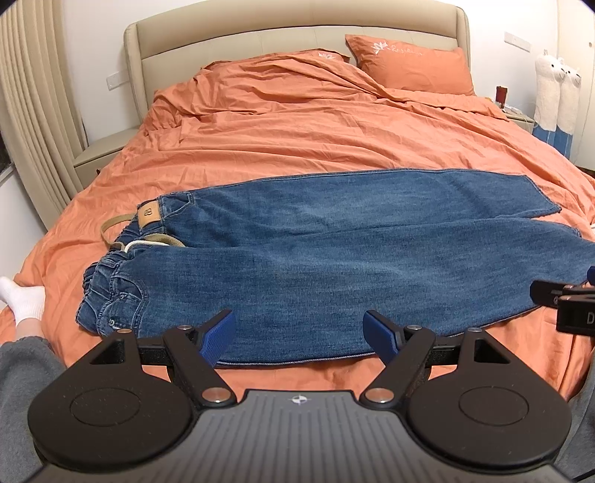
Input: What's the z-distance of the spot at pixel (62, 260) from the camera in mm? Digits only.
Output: 405
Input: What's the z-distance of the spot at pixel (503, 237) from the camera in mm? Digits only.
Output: 366
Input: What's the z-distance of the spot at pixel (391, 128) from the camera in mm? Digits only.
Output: 770
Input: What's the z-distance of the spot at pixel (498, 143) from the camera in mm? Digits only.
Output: 648
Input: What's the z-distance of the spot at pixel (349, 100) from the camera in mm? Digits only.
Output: 946
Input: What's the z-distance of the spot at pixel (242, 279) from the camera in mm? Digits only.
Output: 340
